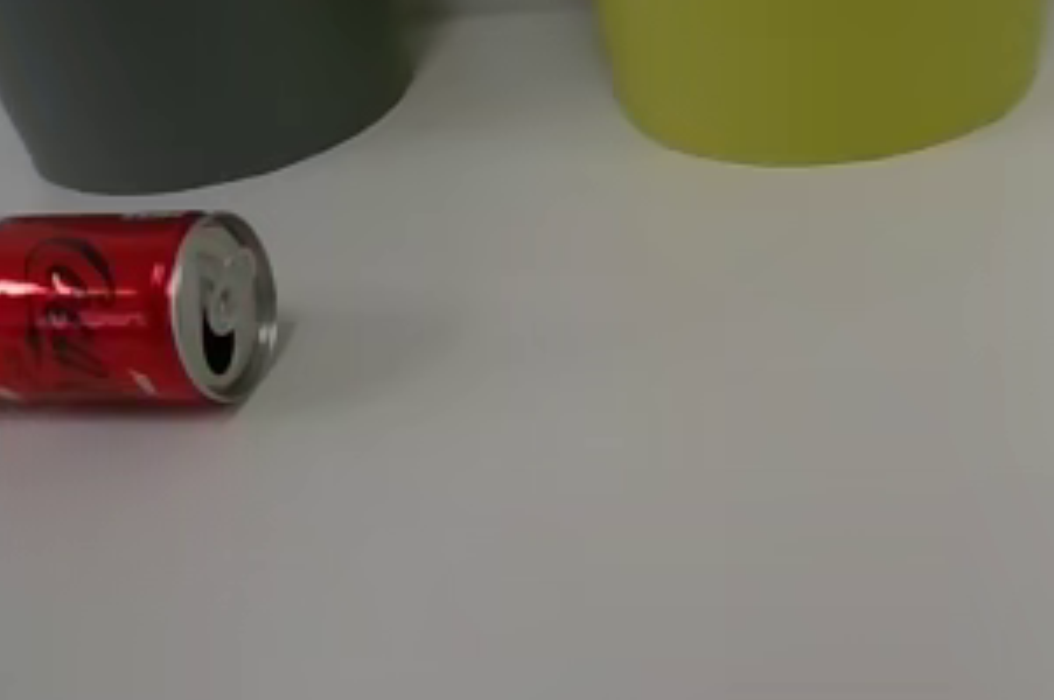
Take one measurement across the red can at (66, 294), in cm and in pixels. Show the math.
True size ≈ 5.1 cm
Edge pixels: (66, 215), (66, 400)
Apparent size = 400 - 215 = 185 px
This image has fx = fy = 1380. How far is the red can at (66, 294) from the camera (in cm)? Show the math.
Depth = focal length · true size / apparent size = 1380 · 5.1 / 185 = 38.0 cm
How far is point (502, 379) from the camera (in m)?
0.38
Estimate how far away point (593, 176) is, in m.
0.48
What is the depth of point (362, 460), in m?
0.36
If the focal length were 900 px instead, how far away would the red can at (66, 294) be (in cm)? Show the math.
Depth = focal length · true size / apparent size = 900 · 5.1 / 185 = 24.8 cm
